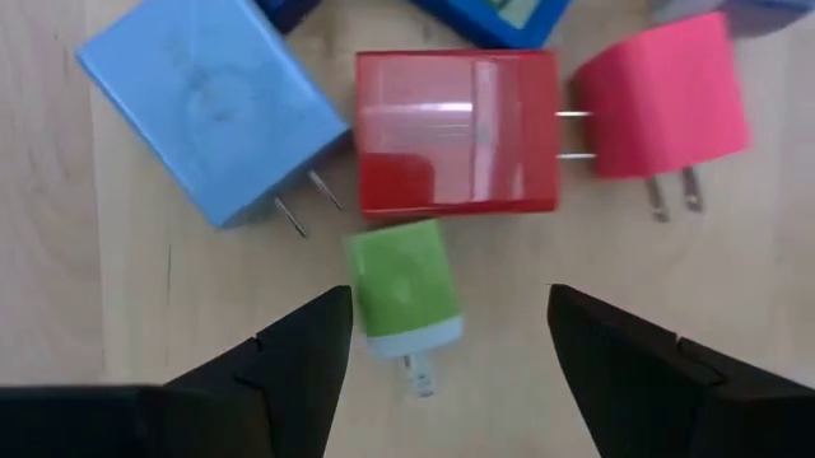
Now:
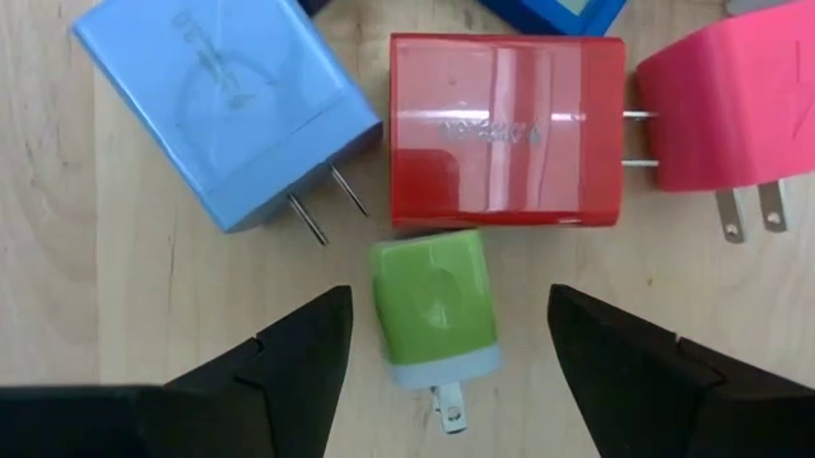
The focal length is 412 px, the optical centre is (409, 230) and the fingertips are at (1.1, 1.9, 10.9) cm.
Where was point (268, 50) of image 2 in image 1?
[248, 68]
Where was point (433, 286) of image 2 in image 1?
[401, 269]
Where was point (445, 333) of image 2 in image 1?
[413, 307]
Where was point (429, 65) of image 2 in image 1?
[391, 78]
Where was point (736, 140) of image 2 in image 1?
[652, 135]
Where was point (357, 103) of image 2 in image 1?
[327, 113]
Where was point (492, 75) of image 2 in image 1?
[446, 86]
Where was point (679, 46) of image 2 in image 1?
[604, 56]
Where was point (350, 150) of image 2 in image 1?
[324, 154]
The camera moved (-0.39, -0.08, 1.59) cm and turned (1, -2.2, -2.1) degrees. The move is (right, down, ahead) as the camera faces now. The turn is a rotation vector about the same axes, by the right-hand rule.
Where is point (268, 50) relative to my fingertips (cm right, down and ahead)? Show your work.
Same point in image 1: (248, 68)
Lens distortion: small
With the camera's turn undone = (248, 68) rotated by (-1, 2.2, 2.1) degrees = (273, 73)
Shift in y = 73 − 50 = 23 px
Pixels from centre = 73 − 230 = -157 px
Depth = (focal length × move down − pixels from centre × move ahead) / shift = (412 × (-0.08) − (-157) × 1.59) / 23 = (-32.96 − (-249.63)) / 23 = 216.67 / 23 = 9.4 cm
Right of the camera = (x − centre x) × depth / focal length = (268 − 409) × 9.4 / 412 = -3.2 cm
Down from the camera = (y − centre y) × depth / focal length = (50 − 230) × 9.4 / 412 = -4.1 cm
Offset = (right, down, depth) − fingertips = (-3.2, -4.1, 9.4) − (1.1, 1.9, 10.9) = (-4.3, -6.0, -1.5) cm
Between the fingers? no
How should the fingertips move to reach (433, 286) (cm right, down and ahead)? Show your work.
Same point in image 1: (401, 269)
Lens distortion: small
With the camera's turn undone = (401, 269) rotated by (-1, 2.2, 2.1) degrees = (415, 276)
Shift in x = 415 − 433 = -18 px
Pixels from centre = 415 − 409 = 6 px
Depth = (focal length × move right − pixels from centre × move ahead) / shift = (412 × (-0.39) − 6 × 1.59) / (-18) = (-160.68 − 9.54) / (-18) = -170.22 / (-18) = 9.5 cm
Right of the camera = (x − centre x) × depth / focal length = (433 − 409) × 9.5 / 412 = 0.6 cm
Down from the camera = (y − centre y) × depth / focal length = (286 − 230) × 9.5 / 412 = 1.3 cm
Offset = (right, down, depth) − fingertips = (0.6, 1.3, 9.5) − (1.1, 1.9, 10.9) = (-0.5, -0.6, -1.4) cm
Between the fingers? maybe
